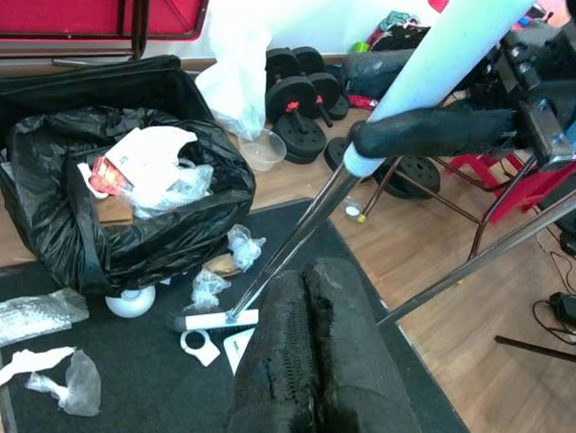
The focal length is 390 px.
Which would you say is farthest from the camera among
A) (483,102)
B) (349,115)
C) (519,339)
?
(349,115)

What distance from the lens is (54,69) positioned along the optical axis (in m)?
0.957

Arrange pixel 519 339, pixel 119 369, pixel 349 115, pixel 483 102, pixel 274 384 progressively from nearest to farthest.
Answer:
1. pixel 274 384
2. pixel 483 102
3. pixel 119 369
4. pixel 519 339
5. pixel 349 115

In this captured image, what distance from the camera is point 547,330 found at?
4.378 ft

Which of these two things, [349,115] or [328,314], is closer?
[328,314]

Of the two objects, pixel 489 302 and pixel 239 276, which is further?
pixel 489 302

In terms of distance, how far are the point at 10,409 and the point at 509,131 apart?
0.799m

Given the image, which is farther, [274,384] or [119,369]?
[119,369]

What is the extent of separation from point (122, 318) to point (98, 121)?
1.328 ft

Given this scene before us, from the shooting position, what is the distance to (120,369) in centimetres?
72.3

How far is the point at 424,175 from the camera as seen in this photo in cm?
139.1

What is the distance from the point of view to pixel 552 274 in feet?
5.026

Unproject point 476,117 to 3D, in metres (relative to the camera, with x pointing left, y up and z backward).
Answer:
(-0.090, 0.047, -0.185)

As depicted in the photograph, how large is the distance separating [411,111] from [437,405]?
3.318ft

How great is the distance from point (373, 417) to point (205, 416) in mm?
779

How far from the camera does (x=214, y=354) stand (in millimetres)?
802

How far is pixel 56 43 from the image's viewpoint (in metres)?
0.911

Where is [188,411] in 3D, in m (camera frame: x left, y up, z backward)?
(0.189, -0.370, -0.729)

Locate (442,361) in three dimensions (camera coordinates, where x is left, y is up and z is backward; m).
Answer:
(-0.435, -0.408, -1.084)

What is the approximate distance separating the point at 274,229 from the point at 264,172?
214 mm

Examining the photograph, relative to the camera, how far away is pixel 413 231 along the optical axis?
4.381 ft

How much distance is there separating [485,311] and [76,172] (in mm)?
1247

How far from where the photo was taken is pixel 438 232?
139.4 cm
